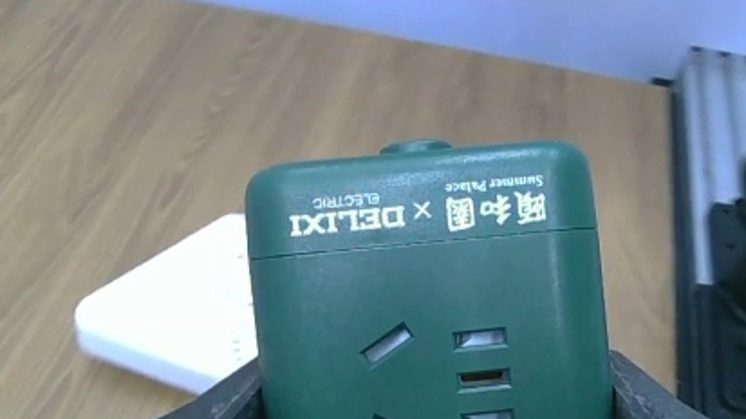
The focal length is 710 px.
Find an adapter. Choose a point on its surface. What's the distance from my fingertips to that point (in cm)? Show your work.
Where the fingertips would meet: at (448, 360), depth ≈ 14.9 cm
Adapter: at (428, 289), depth ≈ 10.9 cm
Ahead = object depth - fingertip depth = 10.9 - 14.9 = -4.0 cm
Right of the fingertips ≈ -0.1 cm
Down from the fingertips ≈ -1.5 cm
Straight-line distance = √(ahead² + right² + down²) = √((-4.0)² + (-0.1)² + (-1.5)²) = 4.3 cm
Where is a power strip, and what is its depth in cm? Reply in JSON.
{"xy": [172, 322], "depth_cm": 43.3}
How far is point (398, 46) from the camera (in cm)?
70.9
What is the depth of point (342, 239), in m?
0.11
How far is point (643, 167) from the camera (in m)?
0.64
